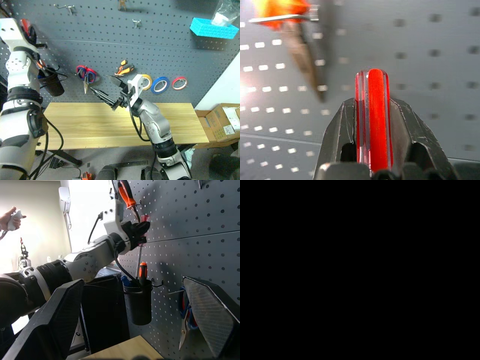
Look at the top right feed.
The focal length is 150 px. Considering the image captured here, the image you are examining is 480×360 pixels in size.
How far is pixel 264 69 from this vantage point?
0.160m

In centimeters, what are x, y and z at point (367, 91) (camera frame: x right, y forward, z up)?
(0.5, 9.2, 0.0)

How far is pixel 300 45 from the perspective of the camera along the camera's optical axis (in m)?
0.129

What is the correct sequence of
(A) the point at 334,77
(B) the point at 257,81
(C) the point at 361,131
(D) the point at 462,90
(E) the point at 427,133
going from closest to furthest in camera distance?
(E) the point at 427,133, (C) the point at 361,131, (D) the point at 462,90, (A) the point at 334,77, (B) the point at 257,81

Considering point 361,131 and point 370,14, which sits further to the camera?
point 370,14

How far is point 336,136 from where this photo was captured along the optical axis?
6.5 cm

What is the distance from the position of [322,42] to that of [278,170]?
16.8 cm

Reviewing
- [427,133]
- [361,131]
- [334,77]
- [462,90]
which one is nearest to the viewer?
[427,133]

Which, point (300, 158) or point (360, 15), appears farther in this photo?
point (300, 158)

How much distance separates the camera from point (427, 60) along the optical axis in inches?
4.54

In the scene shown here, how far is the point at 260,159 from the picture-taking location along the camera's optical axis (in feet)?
0.629

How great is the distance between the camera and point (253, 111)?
0.181m

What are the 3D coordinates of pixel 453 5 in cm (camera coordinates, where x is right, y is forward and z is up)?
(6.7, 10.4, 6.1)

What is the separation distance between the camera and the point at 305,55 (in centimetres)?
13.3

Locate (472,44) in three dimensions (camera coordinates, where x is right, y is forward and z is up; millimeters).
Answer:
(81, 105, 34)

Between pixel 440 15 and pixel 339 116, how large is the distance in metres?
0.103

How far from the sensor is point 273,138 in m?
0.179

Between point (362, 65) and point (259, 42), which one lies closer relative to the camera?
point (362, 65)

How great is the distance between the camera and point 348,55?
13.2cm

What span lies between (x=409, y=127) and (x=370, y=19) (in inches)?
3.74

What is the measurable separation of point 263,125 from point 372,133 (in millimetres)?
158

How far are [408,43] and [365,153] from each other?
0.088 m
